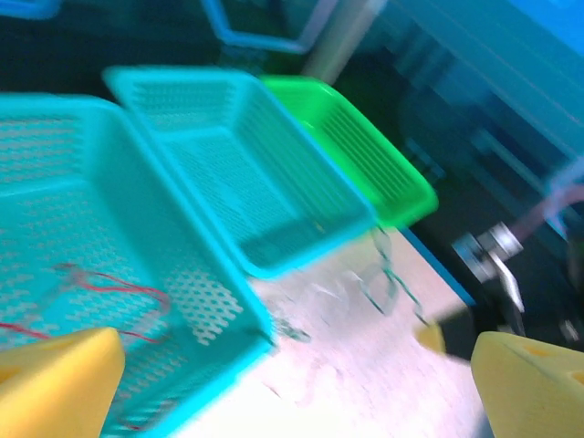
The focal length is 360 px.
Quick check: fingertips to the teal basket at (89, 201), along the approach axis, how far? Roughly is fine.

About 0.33 metres

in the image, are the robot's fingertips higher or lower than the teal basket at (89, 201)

Lower

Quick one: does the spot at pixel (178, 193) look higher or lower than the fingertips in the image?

Higher

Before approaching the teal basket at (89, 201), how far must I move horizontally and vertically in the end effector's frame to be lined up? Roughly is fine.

Left 0.26 metres, down 0.11 metres

